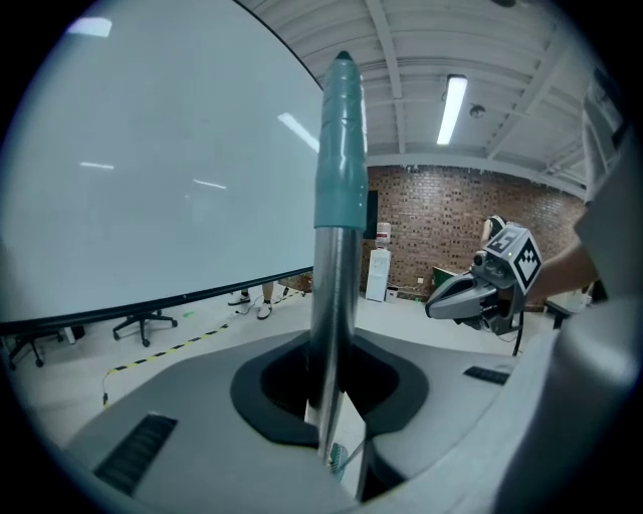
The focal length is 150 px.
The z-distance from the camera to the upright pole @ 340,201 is 6.4 cm.
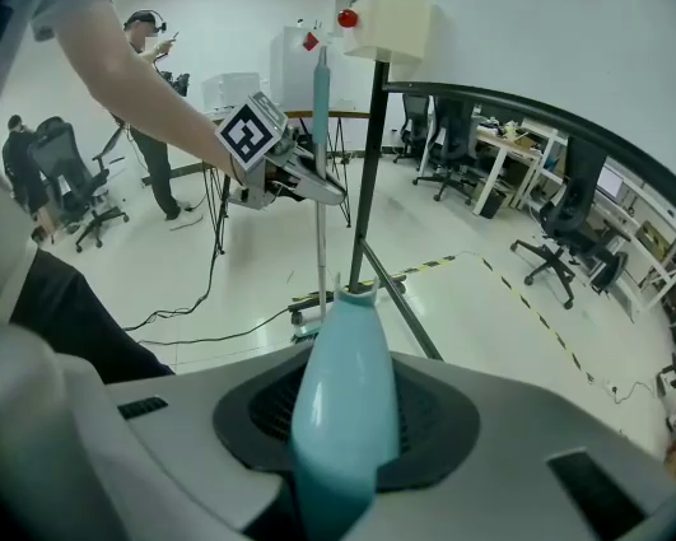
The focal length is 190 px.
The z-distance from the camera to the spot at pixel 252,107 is 16.4 cm.
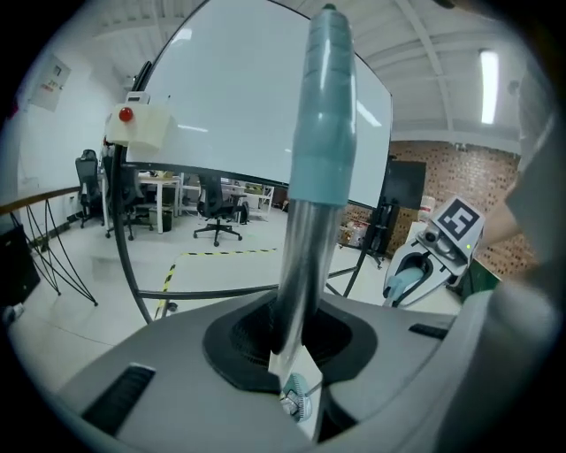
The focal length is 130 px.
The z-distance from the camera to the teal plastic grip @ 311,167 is 5.7 cm.
